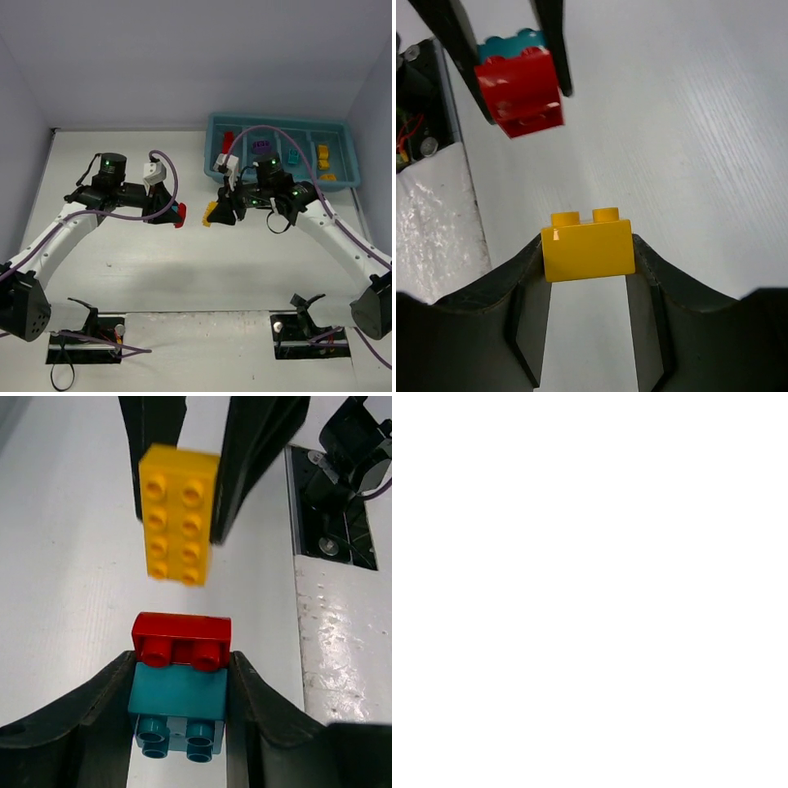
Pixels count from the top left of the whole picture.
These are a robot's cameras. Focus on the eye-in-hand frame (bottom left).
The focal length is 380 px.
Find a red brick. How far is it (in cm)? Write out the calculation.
Pixel: (181, 640)
Edge pixels: (133, 638), (229, 645)
Apparent size = √((229 - 133)² + (645 - 638)²) = 96 px
Actual size ≈ 3.1 cm
Depth = focal length · actual size / apparent size = 380 · 3.1 / 96 = 12.3 cm
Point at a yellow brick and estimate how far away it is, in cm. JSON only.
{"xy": [181, 514], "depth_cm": 16.6}
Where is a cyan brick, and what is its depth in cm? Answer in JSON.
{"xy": [178, 704], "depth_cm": 11.7}
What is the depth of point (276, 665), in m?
0.413
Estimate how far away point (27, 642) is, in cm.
35.5
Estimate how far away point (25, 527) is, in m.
0.405
